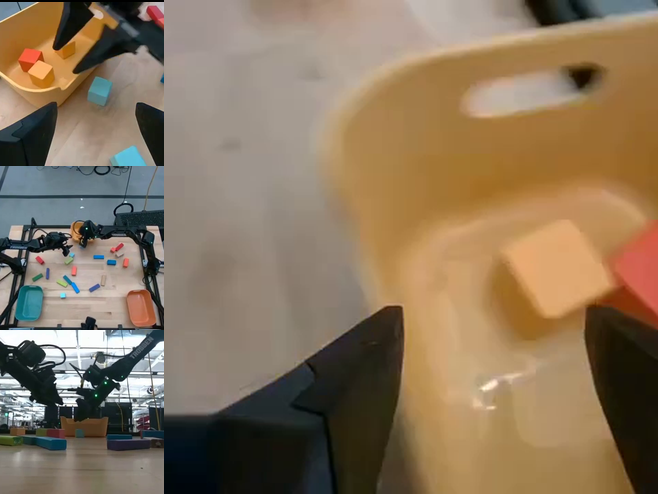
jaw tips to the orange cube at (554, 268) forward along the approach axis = 4cm
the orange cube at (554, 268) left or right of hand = right
